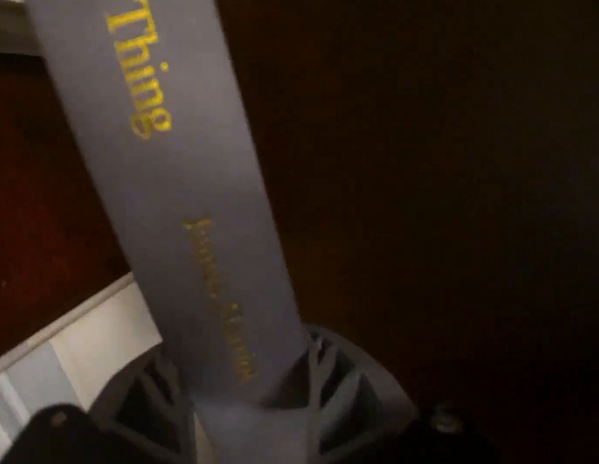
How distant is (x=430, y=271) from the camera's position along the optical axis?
28.8 cm

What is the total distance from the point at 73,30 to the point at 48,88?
183 millimetres

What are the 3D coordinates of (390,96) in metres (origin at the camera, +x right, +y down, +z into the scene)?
(0.056, -0.082, 0.258)

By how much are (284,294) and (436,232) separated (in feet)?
0.68

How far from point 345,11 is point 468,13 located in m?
0.07

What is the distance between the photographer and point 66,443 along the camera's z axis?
2.54 inches

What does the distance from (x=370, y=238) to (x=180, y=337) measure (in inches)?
8.50

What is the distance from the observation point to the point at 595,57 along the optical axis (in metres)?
0.22

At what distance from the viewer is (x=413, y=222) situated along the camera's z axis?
280 mm

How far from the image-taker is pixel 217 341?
0.09 metres

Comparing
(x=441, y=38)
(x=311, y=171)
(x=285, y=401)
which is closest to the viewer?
(x=285, y=401)

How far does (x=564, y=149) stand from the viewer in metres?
0.24

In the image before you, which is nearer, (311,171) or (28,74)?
(28,74)

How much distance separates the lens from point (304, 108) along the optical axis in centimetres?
27.6

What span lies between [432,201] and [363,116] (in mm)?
70

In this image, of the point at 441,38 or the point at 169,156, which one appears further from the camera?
the point at 441,38

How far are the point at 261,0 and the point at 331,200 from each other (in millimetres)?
139

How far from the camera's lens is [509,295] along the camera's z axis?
0.28 metres

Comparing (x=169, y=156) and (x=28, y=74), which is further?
(x=28, y=74)

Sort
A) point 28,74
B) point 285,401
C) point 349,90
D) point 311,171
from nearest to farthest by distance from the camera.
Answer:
point 285,401 → point 28,74 → point 349,90 → point 311,171

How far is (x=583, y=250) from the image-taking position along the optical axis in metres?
0.25

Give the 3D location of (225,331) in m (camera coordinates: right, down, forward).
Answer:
(-0.016, 0.022, 0.093)

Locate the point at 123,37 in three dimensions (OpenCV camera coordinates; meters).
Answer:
(-0.030, -0.034, 0.068)
